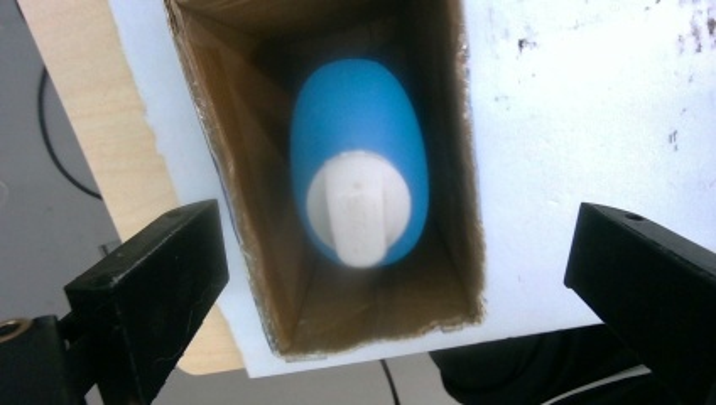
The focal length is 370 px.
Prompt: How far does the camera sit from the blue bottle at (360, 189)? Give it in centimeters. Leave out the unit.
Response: 10.6

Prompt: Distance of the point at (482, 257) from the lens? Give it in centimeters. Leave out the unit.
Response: 14.8

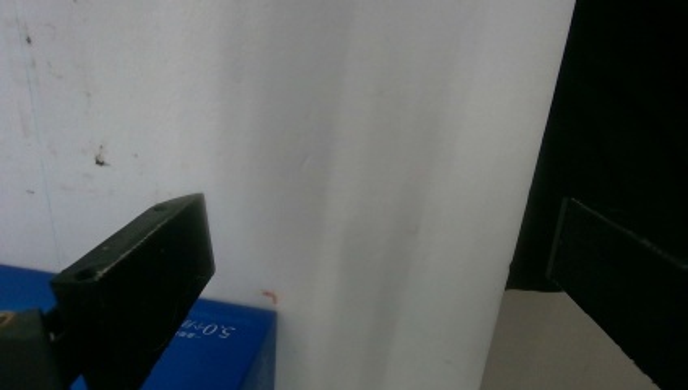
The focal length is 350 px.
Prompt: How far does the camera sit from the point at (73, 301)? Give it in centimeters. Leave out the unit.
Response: 5.8

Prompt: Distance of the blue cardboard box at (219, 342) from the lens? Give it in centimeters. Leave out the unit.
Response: 20.1

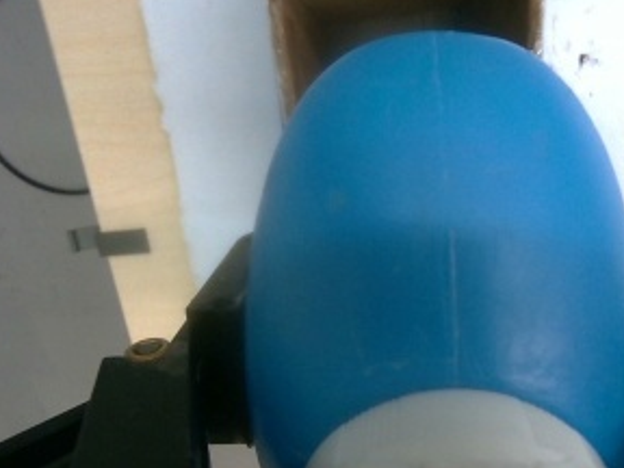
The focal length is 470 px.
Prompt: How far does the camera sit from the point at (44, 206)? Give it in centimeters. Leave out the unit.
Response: 113.8

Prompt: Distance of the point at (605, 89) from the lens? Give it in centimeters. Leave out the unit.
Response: 31.1

